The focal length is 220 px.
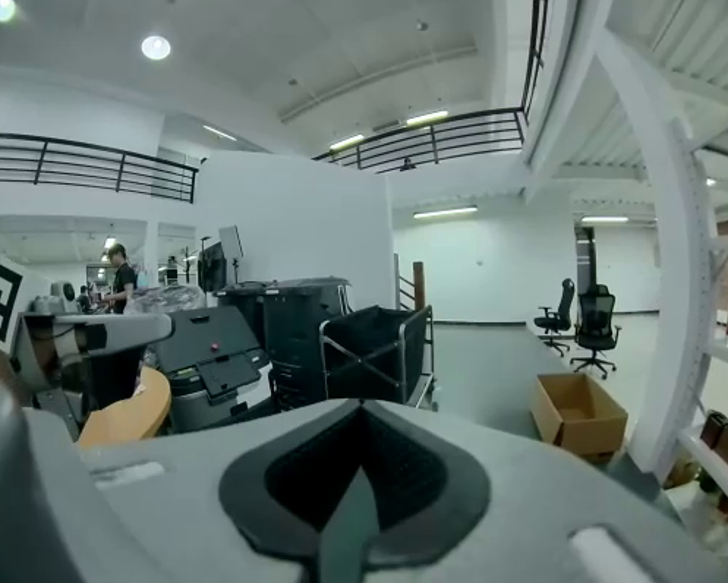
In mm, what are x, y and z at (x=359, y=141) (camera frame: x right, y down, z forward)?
(-84, -2816, 3685)

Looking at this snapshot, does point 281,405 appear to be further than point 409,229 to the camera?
No

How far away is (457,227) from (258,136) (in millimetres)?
5227

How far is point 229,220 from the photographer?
2.79 m

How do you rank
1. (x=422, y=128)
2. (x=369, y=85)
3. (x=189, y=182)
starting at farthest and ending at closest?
(x=369, y=85) → (x=189, y=182) → (x=422, y=128)

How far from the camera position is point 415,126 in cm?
326.1

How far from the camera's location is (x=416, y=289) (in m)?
3.37

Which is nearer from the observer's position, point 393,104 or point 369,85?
point 369,85

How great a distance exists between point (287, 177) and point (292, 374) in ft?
7.08

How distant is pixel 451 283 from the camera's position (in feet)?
14.05

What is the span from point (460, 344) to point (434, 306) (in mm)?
1510

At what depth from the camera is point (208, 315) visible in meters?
1.06

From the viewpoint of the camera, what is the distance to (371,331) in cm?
117.4

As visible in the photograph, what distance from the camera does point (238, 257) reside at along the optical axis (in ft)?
8.17

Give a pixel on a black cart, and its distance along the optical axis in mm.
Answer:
[369, 340], 1172 mm

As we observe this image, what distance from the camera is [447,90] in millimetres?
4207

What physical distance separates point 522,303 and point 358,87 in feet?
19.69

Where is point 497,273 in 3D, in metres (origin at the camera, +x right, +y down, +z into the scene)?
(2.552, -0.350, 3.865)
